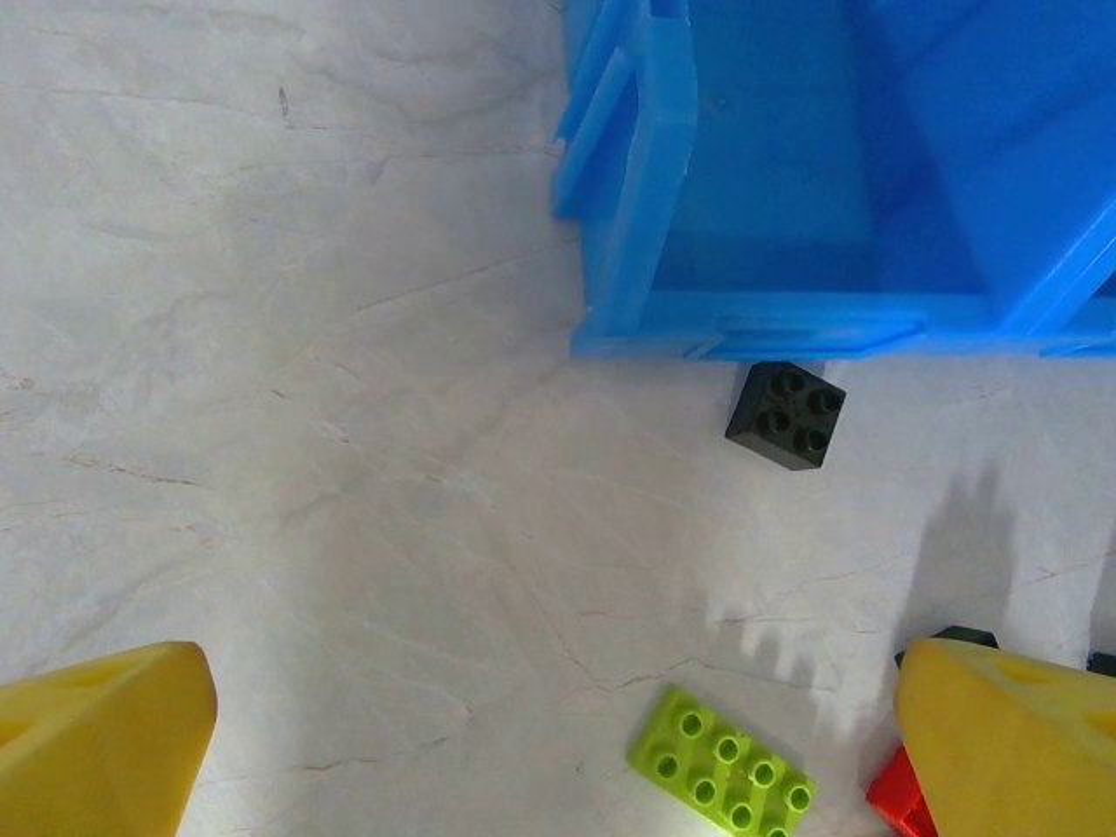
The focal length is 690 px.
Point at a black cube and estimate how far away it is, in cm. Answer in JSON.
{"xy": [787, 414], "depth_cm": 24.8}
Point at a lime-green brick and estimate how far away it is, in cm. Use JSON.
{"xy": [722, 768], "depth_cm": 23.5}
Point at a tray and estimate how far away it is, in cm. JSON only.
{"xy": [646, 192], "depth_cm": 16.7}
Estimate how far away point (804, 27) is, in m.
0.295
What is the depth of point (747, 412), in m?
0.255
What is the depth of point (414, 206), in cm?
25.2
